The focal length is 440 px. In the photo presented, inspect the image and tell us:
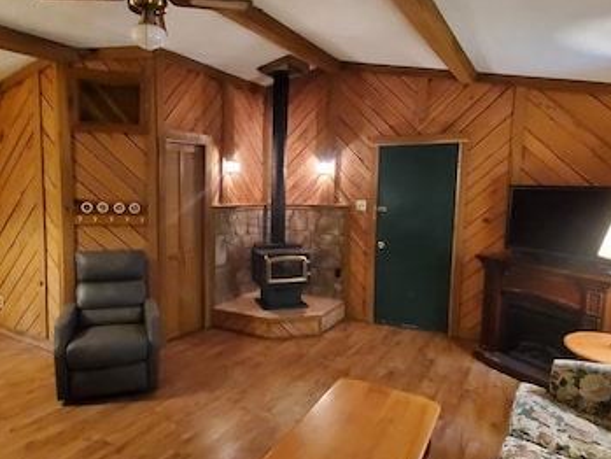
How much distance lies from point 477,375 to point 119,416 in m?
2.72

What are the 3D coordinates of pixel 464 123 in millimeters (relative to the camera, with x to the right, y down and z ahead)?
(1489, -1014, 4510)

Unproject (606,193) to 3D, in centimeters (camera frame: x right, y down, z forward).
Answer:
(219, -26, 361)

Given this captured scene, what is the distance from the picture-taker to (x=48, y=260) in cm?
368

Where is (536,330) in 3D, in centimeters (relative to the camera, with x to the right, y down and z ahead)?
(185, 83, 391)

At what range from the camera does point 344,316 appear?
5084 mm

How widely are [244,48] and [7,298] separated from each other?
10.8 feet

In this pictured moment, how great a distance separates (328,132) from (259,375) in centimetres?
283

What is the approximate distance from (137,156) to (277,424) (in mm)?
2459

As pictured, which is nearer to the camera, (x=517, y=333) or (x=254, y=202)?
(x=517, y=333)

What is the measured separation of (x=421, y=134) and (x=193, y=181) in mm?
2339

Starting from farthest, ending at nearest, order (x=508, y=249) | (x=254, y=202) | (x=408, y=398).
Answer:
(x=254, y=202)
(x=508, y=249)
(x=408, y=398)

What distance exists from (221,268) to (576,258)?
314 centimetres

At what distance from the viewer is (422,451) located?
1.91m

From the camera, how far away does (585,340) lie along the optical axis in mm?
2912

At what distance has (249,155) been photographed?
5.16m

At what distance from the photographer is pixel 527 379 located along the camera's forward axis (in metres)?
3.62

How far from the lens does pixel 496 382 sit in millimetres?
3607

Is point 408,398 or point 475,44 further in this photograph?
point 475,44

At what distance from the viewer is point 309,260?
4620 mm

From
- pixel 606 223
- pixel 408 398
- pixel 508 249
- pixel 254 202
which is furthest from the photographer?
pixel 254 202

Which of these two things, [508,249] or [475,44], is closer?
[475,44]

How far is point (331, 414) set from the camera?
2.13 metres
